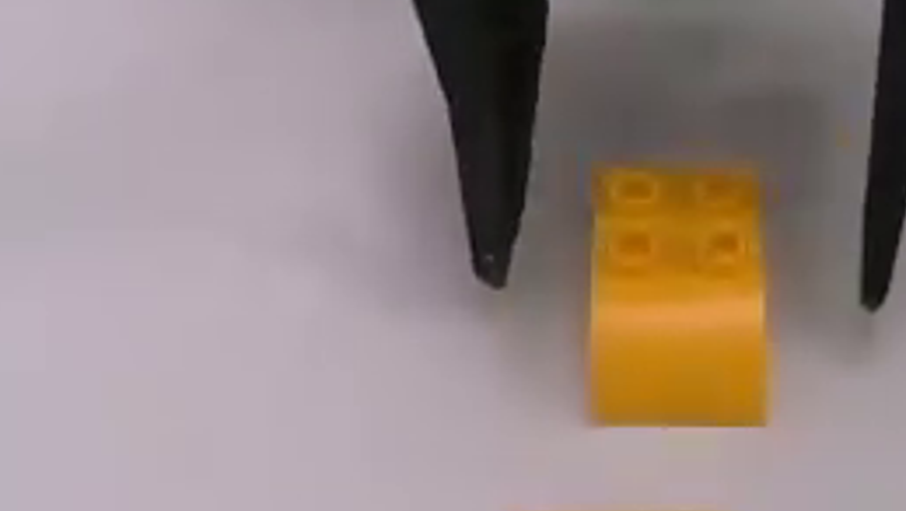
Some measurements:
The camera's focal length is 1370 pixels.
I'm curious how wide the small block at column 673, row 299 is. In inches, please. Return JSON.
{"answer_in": 1.2}
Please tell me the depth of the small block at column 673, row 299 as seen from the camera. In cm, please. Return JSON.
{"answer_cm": 24.5}
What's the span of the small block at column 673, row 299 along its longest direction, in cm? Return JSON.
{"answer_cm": 5.0}
